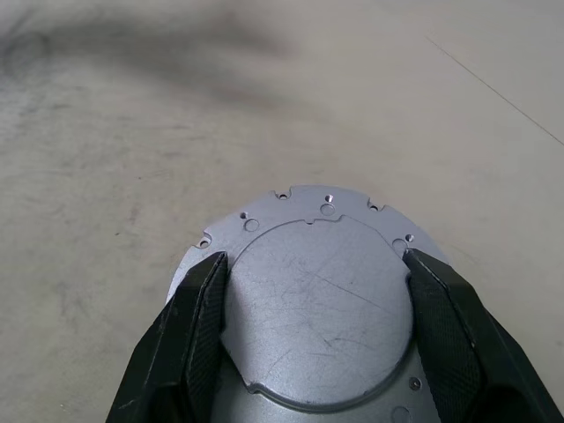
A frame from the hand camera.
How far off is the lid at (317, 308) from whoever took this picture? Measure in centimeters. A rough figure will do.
9cm
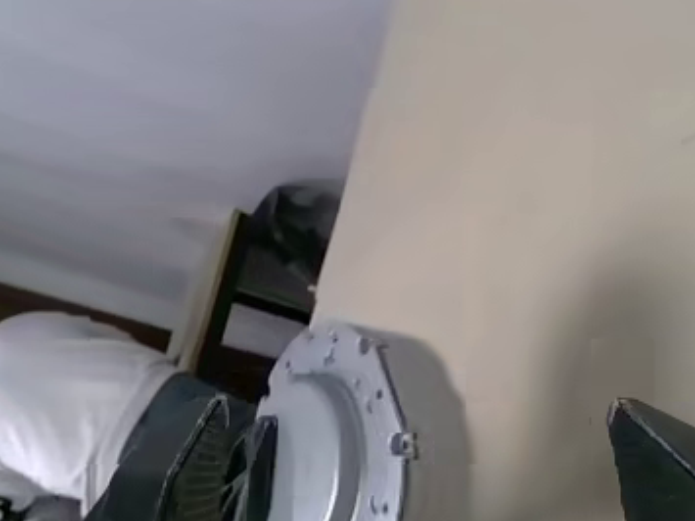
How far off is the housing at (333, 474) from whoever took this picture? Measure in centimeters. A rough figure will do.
18cm
